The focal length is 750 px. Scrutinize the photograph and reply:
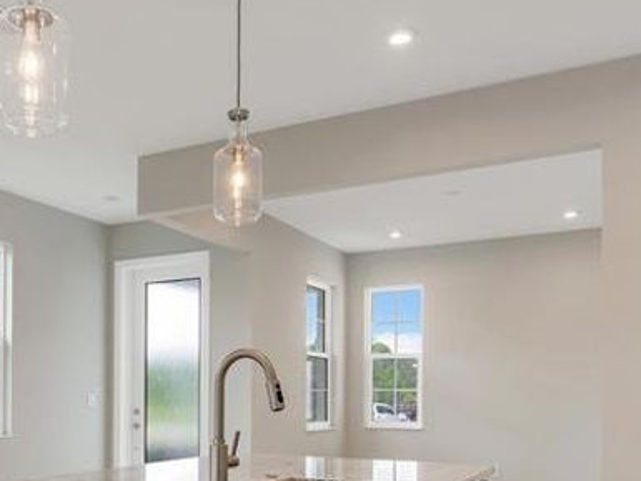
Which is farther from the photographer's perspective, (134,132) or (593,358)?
(593,358)

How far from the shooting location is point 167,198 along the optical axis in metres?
4.71

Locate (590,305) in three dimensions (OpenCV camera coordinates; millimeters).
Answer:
(2284, 623, 7366)

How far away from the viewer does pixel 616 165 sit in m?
3.88

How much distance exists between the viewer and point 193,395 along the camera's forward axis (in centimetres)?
626

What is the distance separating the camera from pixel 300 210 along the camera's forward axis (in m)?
6.30

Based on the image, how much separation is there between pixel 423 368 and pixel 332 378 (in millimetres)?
911

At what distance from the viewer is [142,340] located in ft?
21.3

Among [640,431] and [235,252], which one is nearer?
[640,431]

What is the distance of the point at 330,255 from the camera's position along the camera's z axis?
7810mm

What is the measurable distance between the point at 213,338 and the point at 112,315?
1031mm

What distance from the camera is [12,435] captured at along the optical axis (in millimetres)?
5249

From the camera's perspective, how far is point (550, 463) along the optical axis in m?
7.28

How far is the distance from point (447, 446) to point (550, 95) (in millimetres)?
4529

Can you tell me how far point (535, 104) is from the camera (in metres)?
4.02

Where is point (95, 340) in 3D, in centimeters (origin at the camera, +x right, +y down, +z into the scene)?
(-198, 87, 630)

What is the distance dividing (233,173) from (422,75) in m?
1.50

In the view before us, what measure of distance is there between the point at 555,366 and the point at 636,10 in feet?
14.9

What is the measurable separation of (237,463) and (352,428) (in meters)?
5.87

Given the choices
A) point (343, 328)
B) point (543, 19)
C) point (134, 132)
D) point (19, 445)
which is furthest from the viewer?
point (343, 328)

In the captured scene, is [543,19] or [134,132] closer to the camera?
[543,19]

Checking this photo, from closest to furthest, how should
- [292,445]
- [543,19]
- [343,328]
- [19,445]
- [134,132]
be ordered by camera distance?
[543,19]
[134,132]
[19,445]
[292,445]
[343,328]

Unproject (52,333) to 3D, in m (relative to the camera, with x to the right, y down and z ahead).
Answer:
(-2.19, 0.76, 5.81)
